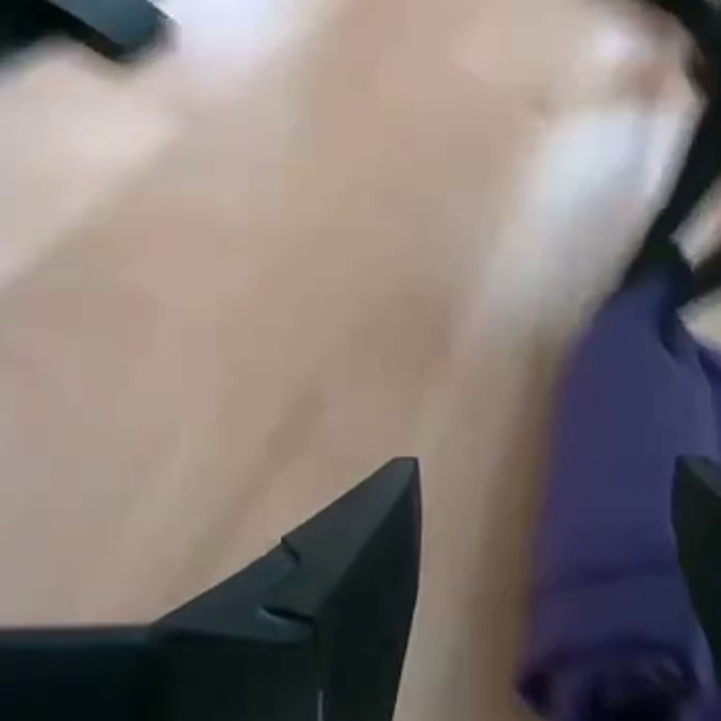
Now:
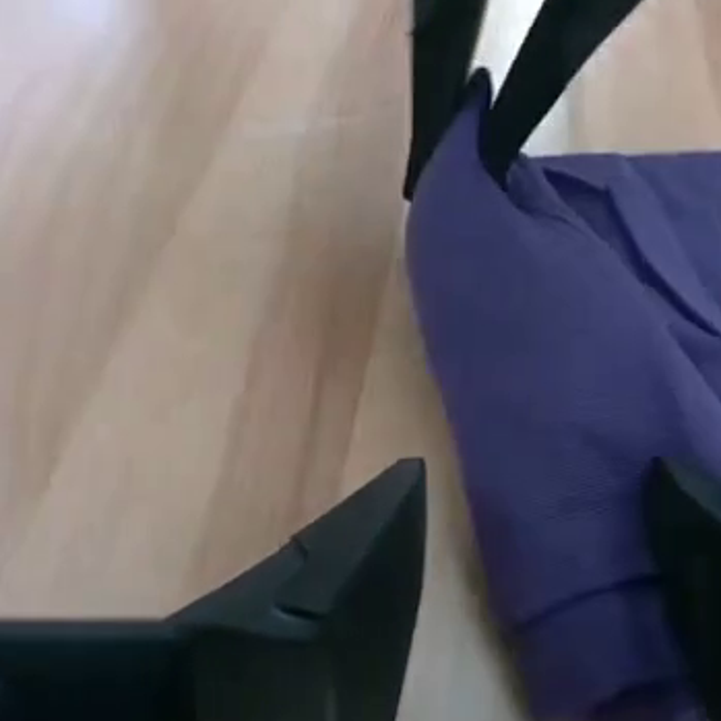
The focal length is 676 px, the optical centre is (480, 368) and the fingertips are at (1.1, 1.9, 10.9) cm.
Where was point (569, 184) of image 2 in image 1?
[712, 368]
